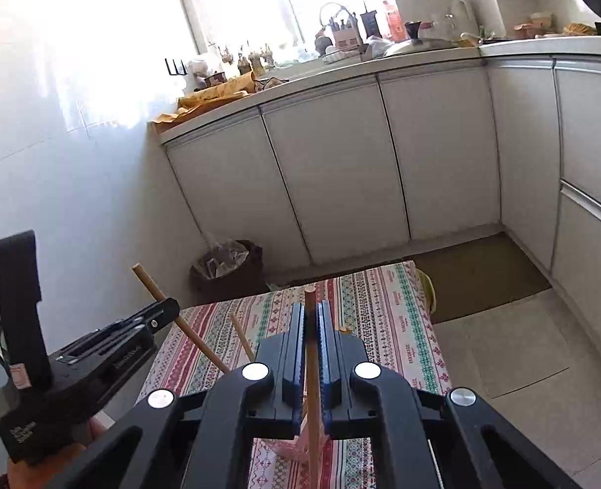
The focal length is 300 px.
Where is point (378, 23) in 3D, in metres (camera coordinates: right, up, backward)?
(0.365, 1.064, -1.152)

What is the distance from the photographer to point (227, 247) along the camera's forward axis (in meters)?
1.118

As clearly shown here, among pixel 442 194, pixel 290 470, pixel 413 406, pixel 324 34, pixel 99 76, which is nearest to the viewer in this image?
pixel 413 406

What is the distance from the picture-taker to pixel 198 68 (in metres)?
1.308

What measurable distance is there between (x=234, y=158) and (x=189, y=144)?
0.180 meters

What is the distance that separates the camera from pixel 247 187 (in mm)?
1069

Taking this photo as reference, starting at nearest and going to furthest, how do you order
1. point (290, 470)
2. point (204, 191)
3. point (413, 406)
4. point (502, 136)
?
point (413, 406) < point (290, 470) < point (502, 136) < point (204, 191)

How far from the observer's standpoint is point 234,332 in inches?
25.15

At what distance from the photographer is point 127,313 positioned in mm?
709

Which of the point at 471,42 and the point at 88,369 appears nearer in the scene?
the point at 88,369

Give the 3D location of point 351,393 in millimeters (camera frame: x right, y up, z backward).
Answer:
(13, -39, -72)

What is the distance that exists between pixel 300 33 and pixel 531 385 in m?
1.751

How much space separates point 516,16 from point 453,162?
2.621 ft

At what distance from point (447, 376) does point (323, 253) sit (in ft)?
2.658

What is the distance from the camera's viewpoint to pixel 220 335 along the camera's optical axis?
64.1cm

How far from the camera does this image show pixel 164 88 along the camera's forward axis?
105.9cm

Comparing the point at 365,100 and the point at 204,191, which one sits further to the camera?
the point at 204,191

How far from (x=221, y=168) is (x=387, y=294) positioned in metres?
0.740

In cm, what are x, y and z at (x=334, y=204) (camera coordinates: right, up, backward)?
(11.9, 14.0, -107.4)

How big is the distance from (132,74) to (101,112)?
26.4 centimetres

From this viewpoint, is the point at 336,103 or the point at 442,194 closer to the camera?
the point at 336,103

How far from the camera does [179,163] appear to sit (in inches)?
41.21

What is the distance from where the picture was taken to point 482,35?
0.839 m
